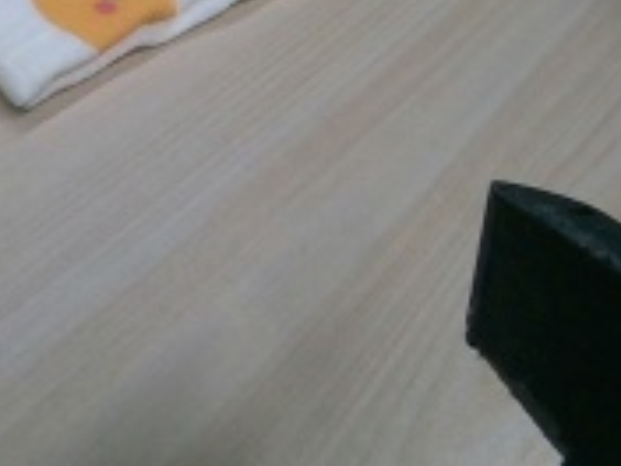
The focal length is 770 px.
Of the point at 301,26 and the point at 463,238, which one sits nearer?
the point at 463,238

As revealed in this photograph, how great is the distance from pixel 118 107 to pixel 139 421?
7.6 centimetres

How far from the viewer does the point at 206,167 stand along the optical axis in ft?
0.571

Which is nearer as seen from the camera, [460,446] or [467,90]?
[460,446]

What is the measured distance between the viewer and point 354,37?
21.4 cm

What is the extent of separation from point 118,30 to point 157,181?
0.131ft

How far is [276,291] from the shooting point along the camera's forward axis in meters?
0.163

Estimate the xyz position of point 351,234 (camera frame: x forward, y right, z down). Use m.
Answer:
(0.177, 0.008, 0.000)

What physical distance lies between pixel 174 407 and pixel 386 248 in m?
0.062

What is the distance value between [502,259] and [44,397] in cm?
8.4

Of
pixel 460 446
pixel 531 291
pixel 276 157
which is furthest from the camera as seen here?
pixel 276 157

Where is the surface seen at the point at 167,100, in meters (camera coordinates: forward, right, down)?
(0.181, -0.034, -0.032)

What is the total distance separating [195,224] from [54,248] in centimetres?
3.1

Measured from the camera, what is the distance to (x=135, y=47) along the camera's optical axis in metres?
0.183

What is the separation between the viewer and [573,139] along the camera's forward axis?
0.216m

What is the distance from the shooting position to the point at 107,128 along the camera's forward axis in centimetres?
17.1

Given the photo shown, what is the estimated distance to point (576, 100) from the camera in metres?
0.225

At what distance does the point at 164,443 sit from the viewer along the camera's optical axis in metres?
0.138

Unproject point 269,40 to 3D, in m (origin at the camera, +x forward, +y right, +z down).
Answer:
(0.204, -0.011, -0.051)

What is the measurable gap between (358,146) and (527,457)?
0.076 m

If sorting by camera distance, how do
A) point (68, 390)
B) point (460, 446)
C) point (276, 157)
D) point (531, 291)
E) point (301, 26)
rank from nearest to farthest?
point (531, 291), point (68, 390), point (460, 446), point (276, 157), point (301, 26)

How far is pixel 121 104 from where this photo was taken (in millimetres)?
177

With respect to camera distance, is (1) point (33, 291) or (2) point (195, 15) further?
(2) point (195, 15)
